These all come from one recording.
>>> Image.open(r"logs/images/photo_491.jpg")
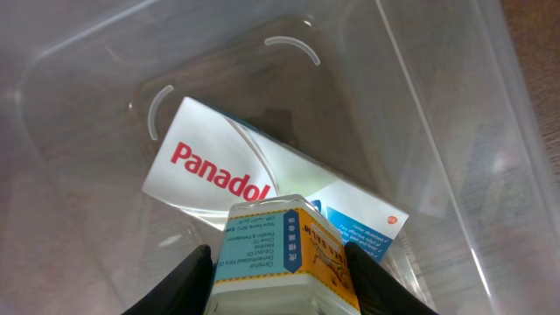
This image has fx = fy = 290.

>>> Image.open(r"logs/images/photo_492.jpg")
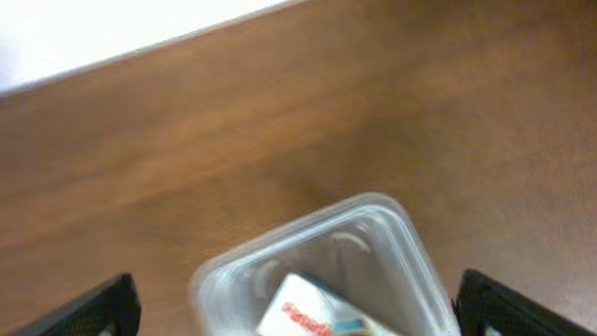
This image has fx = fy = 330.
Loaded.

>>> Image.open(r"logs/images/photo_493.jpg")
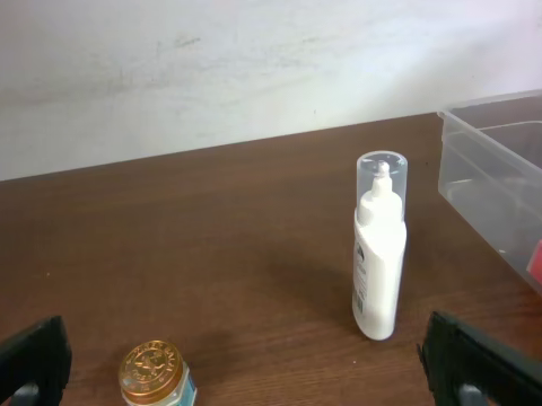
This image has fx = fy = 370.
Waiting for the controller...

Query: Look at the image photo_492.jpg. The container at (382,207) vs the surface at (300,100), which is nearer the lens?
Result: the container at (382,207)
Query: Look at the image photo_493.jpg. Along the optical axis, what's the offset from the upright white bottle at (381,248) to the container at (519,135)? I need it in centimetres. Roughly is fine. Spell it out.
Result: nineteen centimetres
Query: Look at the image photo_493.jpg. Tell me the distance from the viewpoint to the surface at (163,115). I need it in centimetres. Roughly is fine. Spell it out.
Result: fifty-nine centimetres
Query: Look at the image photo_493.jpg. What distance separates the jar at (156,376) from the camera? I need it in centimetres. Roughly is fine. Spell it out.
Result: twenty-one centimetres
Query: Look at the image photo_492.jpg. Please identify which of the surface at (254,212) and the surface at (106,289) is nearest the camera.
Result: the surface at (106,289)
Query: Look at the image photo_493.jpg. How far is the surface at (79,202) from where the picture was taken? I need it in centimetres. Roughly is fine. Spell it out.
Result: fifty-one centimetres
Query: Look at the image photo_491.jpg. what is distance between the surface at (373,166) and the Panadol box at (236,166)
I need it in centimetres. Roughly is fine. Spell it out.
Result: eight centimetres
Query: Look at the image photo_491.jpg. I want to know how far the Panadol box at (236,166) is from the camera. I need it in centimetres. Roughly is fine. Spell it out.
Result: thirteen centimetres
